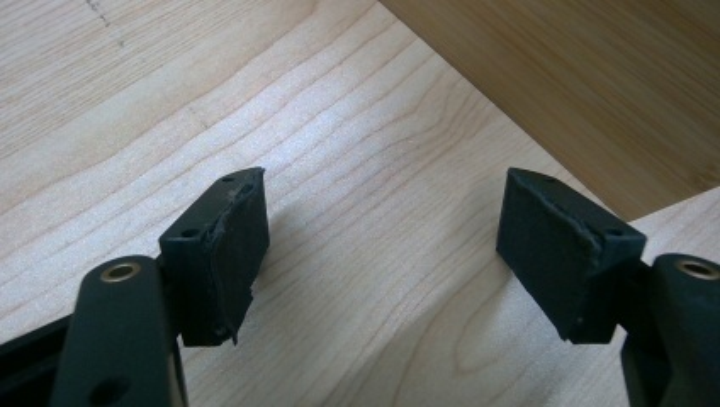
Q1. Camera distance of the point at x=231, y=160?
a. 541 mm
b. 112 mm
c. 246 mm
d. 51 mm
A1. b

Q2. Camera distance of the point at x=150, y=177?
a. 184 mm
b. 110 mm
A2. b

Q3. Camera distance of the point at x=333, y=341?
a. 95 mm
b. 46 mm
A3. a

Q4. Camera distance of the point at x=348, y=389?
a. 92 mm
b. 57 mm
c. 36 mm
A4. a

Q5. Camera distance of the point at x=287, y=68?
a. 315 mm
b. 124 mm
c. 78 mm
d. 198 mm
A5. b

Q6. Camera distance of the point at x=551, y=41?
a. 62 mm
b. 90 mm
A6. b

